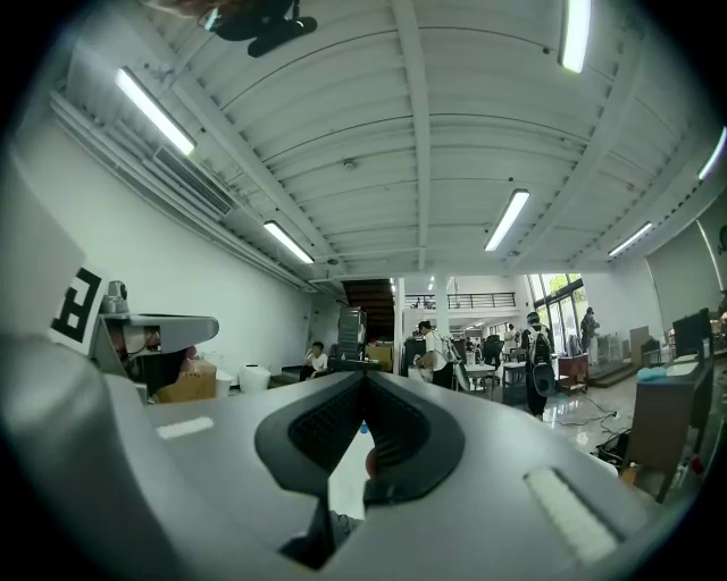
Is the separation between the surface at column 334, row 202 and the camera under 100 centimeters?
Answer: no
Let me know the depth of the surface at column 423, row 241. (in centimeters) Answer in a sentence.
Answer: In this image, the depth of the surface at column 423, row 241 is roughly 248.0 centimeters.
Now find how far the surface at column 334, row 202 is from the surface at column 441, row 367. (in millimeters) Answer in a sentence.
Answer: A string stretched from the surface at column 441, row 367 to the surface at column 334, row 202 would measure 2749 millimeters.
